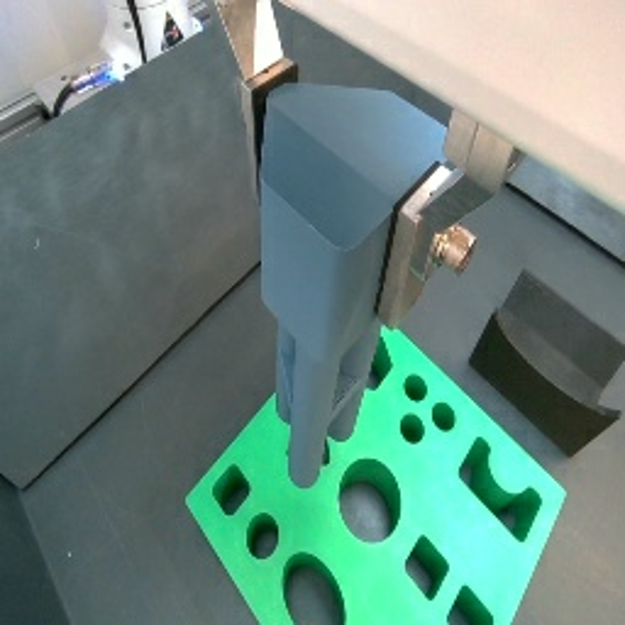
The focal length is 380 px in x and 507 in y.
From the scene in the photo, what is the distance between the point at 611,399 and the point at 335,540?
32.7 centimetres

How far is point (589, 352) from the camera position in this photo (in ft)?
1.345

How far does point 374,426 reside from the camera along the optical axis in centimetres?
34.6

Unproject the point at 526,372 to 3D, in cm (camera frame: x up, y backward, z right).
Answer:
(-4.2, -37.3, 21.7)

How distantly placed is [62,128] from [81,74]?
1.513 ft

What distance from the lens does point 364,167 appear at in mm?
122

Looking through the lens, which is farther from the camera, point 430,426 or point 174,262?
point 174,262

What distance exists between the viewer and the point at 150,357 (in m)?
0.417

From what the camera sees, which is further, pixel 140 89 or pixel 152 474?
pixel 152 474

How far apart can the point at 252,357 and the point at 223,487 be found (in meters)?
0.124

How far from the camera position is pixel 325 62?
0.463 m

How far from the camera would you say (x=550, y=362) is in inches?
16.61

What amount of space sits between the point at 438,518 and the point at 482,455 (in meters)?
0.070

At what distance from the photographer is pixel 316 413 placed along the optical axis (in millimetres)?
166

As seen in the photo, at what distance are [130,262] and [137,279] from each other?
18mm

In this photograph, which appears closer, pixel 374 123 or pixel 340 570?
pixel 374 123

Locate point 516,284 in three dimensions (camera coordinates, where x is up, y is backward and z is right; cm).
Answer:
(2.7, -44.7, 24.9)

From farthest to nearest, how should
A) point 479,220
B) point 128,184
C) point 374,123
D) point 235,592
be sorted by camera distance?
1. point 479,220
2. point 235,592
3. point 128,184
4. point 374,123

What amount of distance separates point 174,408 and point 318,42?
1.145 ft

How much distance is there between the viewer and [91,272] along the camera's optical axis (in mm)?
319

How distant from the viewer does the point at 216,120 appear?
0.343 m

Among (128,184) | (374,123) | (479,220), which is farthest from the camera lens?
(479,220)

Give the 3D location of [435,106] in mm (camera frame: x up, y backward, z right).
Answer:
(248, -601, 207)
